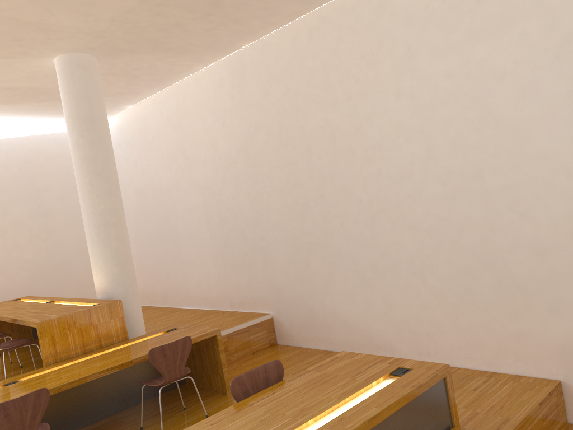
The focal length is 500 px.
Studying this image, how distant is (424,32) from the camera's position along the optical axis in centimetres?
402

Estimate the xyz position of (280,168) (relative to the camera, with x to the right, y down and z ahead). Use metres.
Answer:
(-0.07, -0.51, 5.48)

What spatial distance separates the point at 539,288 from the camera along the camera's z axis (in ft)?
11.9

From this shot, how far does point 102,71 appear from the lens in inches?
231

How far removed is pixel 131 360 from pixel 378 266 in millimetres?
2324

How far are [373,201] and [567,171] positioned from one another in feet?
5.46

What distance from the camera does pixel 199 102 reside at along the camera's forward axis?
6426mm

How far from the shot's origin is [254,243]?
19.7 ft

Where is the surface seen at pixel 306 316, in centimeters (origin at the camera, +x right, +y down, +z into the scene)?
(23, 112, 549)

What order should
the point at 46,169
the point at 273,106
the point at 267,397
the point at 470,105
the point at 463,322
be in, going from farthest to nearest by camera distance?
the point at 46,169 > the point at 273,106 > the point at 463,322 > the point at 470,105 > the point at 267,397

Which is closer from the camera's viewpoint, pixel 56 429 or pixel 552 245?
pixel 552 245

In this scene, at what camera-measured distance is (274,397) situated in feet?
8.54

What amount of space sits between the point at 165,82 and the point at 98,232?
8.20ft

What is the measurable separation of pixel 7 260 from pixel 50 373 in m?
4.15

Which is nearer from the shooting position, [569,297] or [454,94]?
[569,297]

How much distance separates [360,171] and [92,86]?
115 inches

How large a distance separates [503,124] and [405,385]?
7.14ft

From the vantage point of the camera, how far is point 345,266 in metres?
4.97

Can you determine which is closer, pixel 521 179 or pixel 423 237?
pixel 521 179

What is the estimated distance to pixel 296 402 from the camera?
2.49 metres

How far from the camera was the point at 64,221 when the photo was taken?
26.2 ft

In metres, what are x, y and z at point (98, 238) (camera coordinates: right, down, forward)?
(-1.95, 0.25, 5.14)

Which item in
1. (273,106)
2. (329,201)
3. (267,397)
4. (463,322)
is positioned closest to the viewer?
(267,397)
